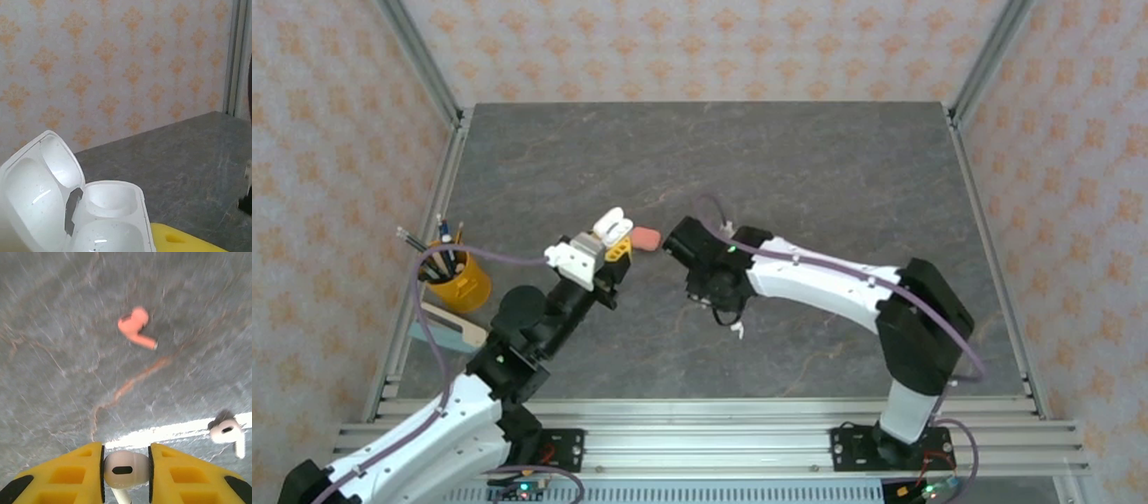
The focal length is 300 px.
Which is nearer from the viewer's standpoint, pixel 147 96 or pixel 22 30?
pixel 22 30

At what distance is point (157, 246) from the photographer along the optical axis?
73 millimetres

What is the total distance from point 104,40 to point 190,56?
0.267 metres

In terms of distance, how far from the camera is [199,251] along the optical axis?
0.235 feet

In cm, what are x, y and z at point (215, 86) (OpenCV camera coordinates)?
(26.2, -11.6, 91.3)

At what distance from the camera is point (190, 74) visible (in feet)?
2.759

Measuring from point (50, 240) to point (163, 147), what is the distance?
2.190ft

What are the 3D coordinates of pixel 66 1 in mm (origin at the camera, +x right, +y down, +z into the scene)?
(-118, -247, 590)

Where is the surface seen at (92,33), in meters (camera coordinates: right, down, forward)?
(-0.072, -0.197, 0.642)

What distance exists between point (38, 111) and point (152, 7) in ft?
1.163

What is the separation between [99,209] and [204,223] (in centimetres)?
43.0

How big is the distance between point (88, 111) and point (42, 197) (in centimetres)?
63.3

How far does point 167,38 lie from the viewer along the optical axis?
2.494ft

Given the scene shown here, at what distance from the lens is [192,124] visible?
841mm

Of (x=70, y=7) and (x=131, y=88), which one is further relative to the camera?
(x=131, y=88)

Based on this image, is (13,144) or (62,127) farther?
(62,127)

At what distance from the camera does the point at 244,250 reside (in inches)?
16.75

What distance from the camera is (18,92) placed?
58.9 cm

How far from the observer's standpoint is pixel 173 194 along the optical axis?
545mm

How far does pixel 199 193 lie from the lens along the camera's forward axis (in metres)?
0.549

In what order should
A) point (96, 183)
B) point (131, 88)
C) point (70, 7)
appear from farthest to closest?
1. point (131, 88)
2. point (70, 7)
3. point (96, 183)

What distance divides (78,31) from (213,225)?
1.465ft

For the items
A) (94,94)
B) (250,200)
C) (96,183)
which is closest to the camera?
(96,183)
